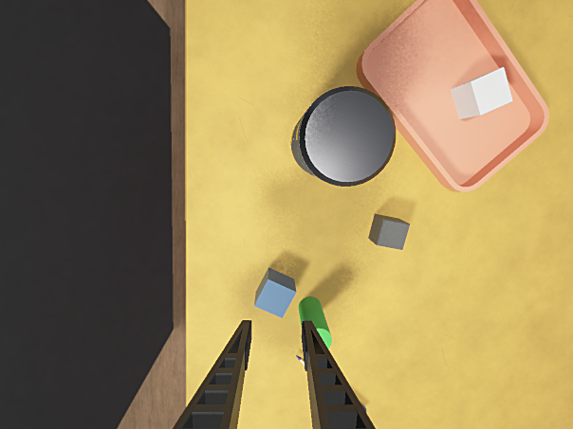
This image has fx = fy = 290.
Check whether the can seen at <344, 136> lies at a greater depth than the cylinder seen at <315, 314>. Return a boolean. -> False
From the viewpoint of this shot, is the cube seen at <388, 231> under 10 centimeters away? Return a boolean. -> False
Tell which is farther away: the surface at <175, 234> or the block seen at <275, 293>. -> The surface at <175, 234>.
Estimate how far from the lens the tray seen at <439, 65> is. Use centimeters. -> 31.1 centimeters.
Compare the surface at <162, 207> with the surface at <543, 92>: which one is closer to the camera? -> The surface at <543, 92>.
What distance is the surface at <434, 73> from the camera at (centimeters)? -> 31.2 centimeters.
What's the distance between the tray seen at <439, 65> and the cylinder seen at <315, 314> (centimeters)? -> 29.9 centimeters.
